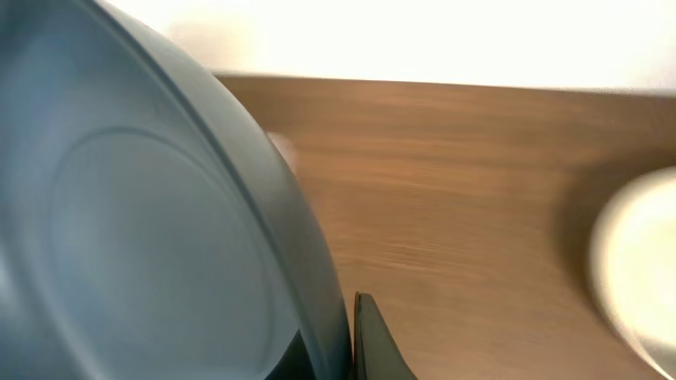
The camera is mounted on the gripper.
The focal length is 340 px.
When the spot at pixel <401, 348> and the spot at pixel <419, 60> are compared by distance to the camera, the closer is the spot at pixel <401, 348>.
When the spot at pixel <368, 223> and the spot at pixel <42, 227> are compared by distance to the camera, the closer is the spot at pixel <42, 227>.
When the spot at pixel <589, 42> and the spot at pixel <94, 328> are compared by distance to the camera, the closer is the spot at pixel <94, 328>.
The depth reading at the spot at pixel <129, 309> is 0.139m.
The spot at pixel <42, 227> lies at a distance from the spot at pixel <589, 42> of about 0.476m.
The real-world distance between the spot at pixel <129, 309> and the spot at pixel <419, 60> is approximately 0.403m.
